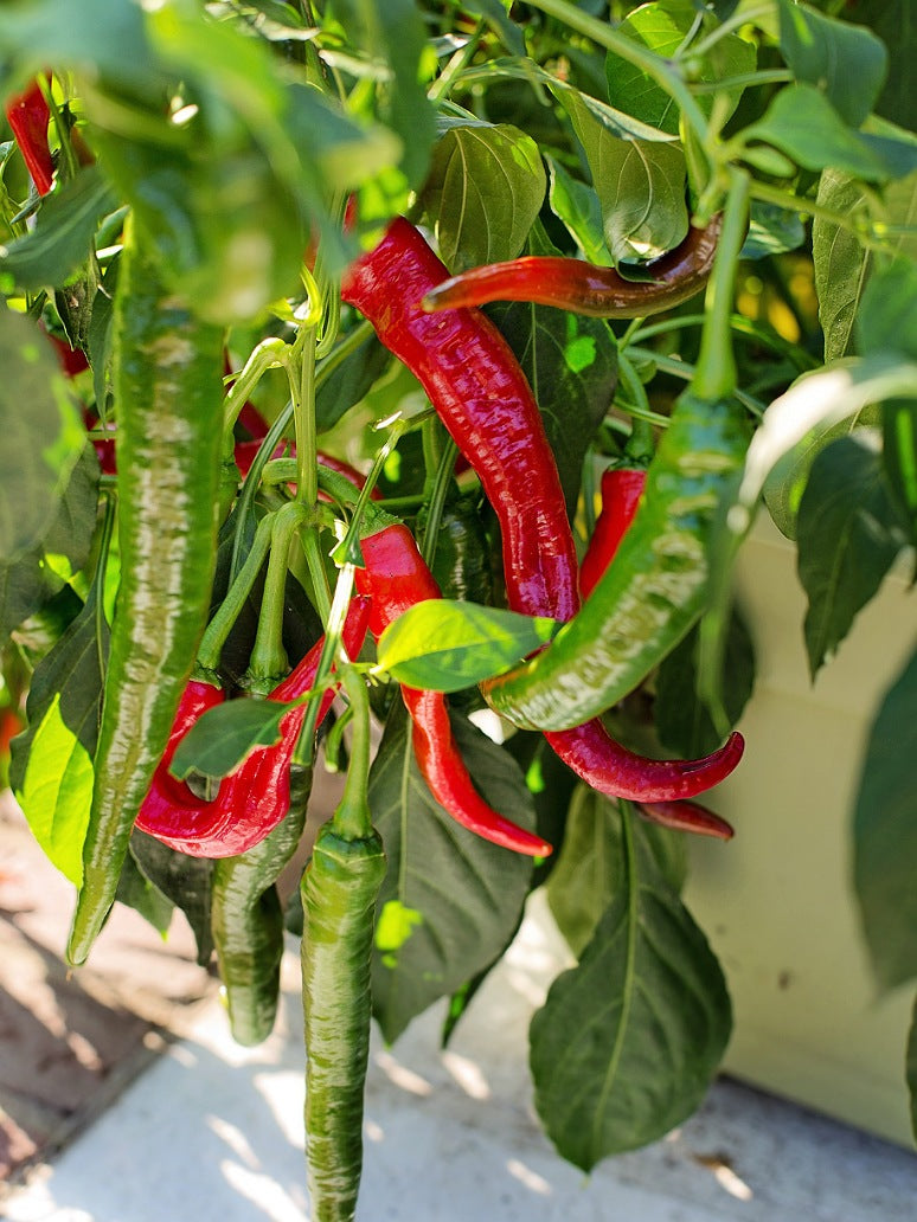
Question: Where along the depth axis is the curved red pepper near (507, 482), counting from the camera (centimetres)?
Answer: Roughly 41.9 cm.

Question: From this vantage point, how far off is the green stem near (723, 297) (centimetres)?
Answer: Roughly 32.4 cm.

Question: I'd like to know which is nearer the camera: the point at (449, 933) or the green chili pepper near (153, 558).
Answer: The green chili pepper near (153, 558).

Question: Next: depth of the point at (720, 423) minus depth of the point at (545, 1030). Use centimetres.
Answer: Roughly -22.2 cm.

